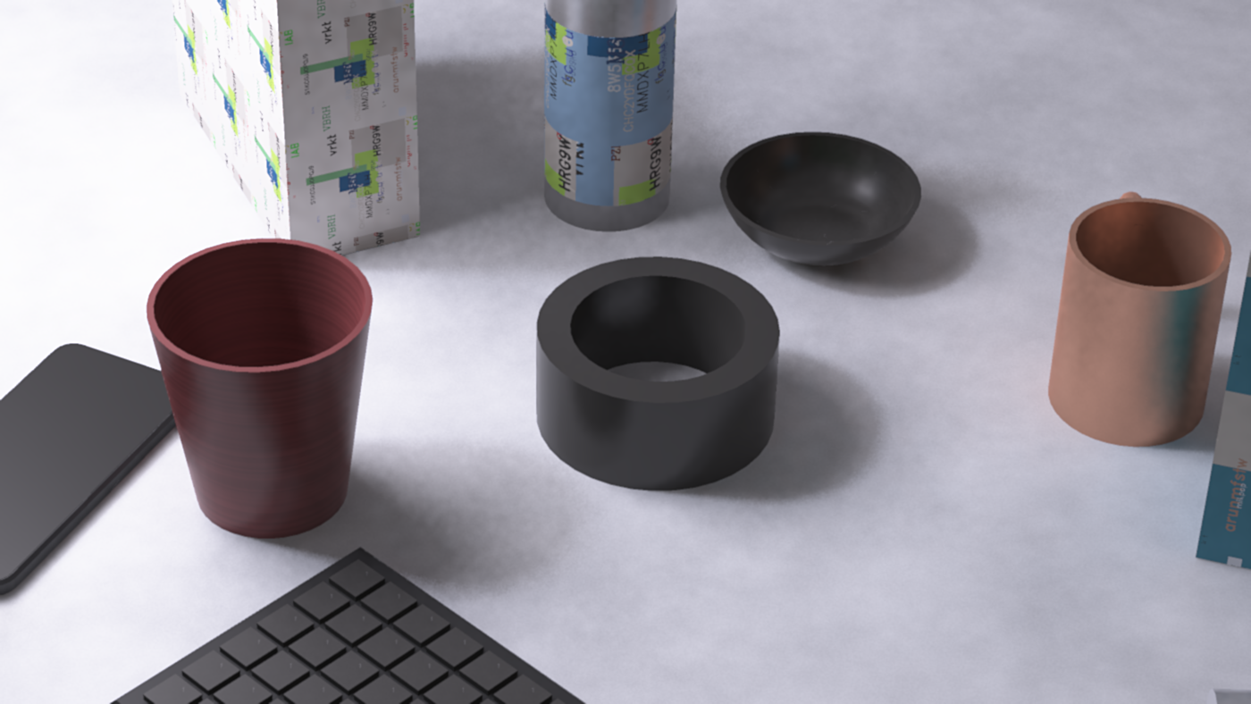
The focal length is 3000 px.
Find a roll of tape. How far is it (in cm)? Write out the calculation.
Position in the image: (649, 414)
Opposite edges: (536, 373), (776, 373)
Span in the image = 776 − 536 = 240 px
True span ≈ 10.3 cm
Depth = focal length × true span / span in the image = 3000 × 10.3 / 240 = 128.8 cm
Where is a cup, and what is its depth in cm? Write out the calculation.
Position in the image: (269, 417)
Opposite edges: (228, 531), (268, 237)
Span in the image = √((268 − 228)² + (531 − 237)²) = 297 px
True span ≈ 12.3 cm
Depth = focal length × true span / span in the image = 3000 × 12.3 / 297 = 124.2 cm
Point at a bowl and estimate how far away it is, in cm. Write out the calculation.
Position in the image: (819, 196)
Opposite edges: (723, 198), (920, 198)
Span in the image = 920 − 723 = 197 px
True span ≈ 9.3 cm
Depth = focal length × true span / span in the image = 3000 × 9.3 / 197 = 141.6 cm
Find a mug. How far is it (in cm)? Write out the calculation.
Position in the image: (1136, 333)
Opposite edges: (1115, 444), (1158, 199)
Span in the image = √((1158 − 1115)² + (444 − 199)²) = 249 px
True span ≈ 10.9 cm
Depth = focal length × true span / span in the image = 3000 × 10.9 / 249 = 131.3 cm
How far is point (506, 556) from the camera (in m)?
1.245
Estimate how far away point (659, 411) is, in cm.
125.4
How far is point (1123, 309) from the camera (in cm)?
126.9
